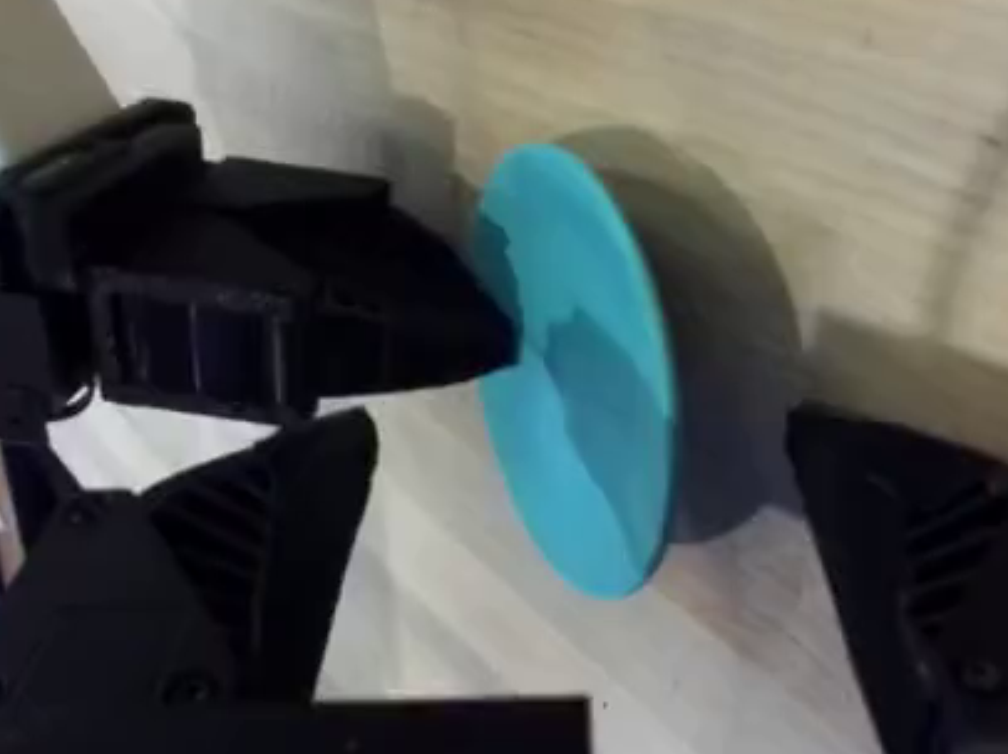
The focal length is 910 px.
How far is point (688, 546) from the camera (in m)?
0.25
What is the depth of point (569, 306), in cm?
22.6
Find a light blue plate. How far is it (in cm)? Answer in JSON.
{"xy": [582, 408], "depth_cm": 23.0}
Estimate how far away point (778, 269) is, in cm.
20.2
